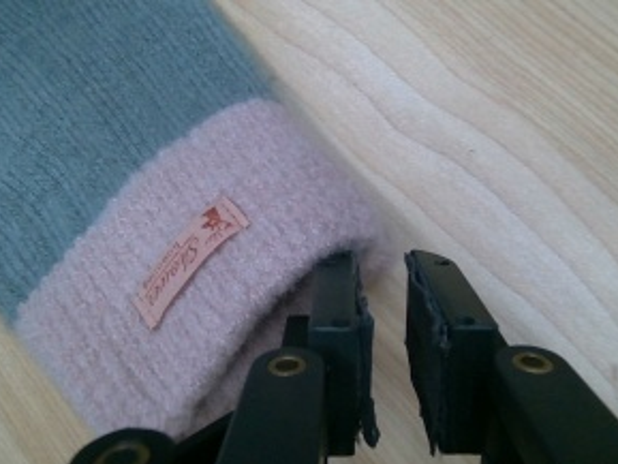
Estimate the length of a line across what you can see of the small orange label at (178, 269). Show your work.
Actual span ≈ 3.1 cm
Edge pixels: (140, 313), (235, 206)
Span in pixels = √((235 - 140)² + (313 - 206)²) = 143 px
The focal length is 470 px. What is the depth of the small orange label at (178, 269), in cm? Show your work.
Distance from the camera = focal length × actual span / span in pixels = 470 × 3.1 / 143 = 10.2 cm
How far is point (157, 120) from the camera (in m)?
0.14
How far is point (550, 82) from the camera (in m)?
0.15
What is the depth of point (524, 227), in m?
0.14
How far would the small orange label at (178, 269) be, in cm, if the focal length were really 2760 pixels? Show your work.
Distance from the camera = focal length × actual span / span in pixels = 2760 × 3.1 / 143 = 59.8 cm
